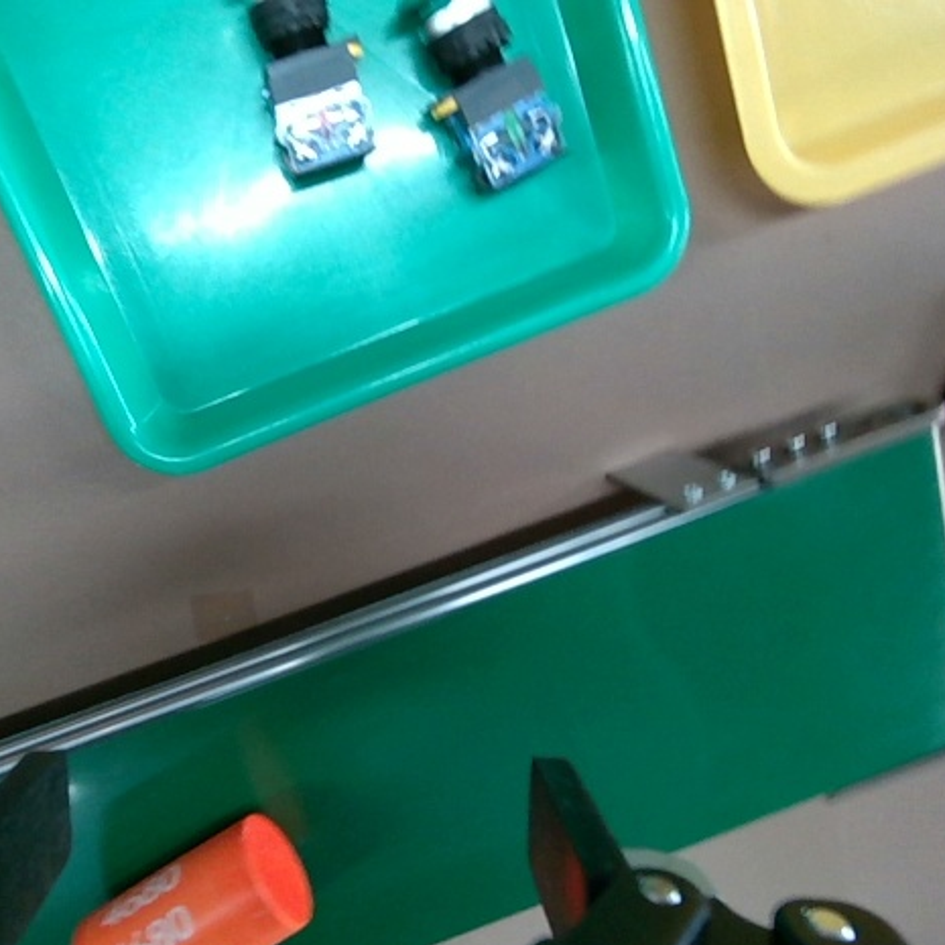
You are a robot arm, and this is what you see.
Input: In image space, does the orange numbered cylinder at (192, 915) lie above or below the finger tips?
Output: below
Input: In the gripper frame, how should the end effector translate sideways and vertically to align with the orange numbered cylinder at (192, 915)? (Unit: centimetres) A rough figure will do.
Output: left: 5 centimetres / down: 11 centimetres
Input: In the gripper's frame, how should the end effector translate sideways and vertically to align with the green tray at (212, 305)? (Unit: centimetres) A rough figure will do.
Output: left: 5 centimetres / up: 12 centimetres
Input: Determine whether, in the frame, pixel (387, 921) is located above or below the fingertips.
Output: below
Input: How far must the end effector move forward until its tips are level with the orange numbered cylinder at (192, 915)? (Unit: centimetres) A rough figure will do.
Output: approx. 12 centimetres
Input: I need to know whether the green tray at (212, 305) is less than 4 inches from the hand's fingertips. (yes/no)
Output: no
